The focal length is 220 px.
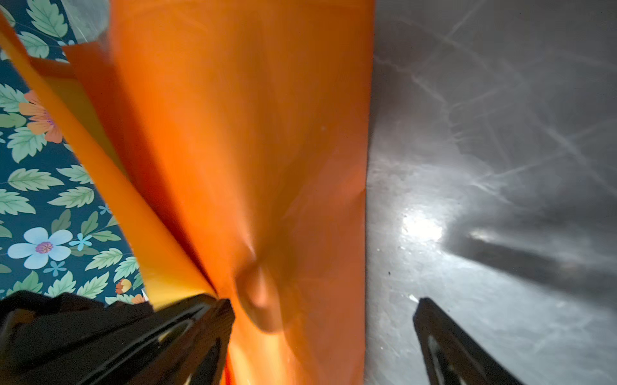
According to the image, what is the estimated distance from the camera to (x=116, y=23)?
77mm

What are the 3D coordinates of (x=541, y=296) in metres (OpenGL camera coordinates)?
(0.092, -0.044, -0.091)

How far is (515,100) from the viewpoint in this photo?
0.252 feet

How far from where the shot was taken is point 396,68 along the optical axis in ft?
0.32

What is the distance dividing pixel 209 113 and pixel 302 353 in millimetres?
114

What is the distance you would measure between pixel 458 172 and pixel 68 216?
78.4cm

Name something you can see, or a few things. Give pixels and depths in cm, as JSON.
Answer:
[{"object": "orange sheet", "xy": [250, 150], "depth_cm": 7.6}]

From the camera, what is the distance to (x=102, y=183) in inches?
3.61

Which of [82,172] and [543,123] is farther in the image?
[82,172]

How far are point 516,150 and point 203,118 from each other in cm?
11.4

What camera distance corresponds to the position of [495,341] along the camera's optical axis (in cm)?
10.8

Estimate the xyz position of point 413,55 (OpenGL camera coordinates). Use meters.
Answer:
(0.038, 0.052, -0.091)

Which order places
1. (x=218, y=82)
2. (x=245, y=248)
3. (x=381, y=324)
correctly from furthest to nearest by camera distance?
(x=381, y=324) → (x=245, y=248) → (x=218, y=82)

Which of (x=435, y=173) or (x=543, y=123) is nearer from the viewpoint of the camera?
(x=543, y=123)

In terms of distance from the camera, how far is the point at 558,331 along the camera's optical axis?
91 mm

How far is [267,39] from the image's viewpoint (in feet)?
0.22

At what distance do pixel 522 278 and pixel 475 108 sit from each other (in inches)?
2.82

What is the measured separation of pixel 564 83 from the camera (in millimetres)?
69
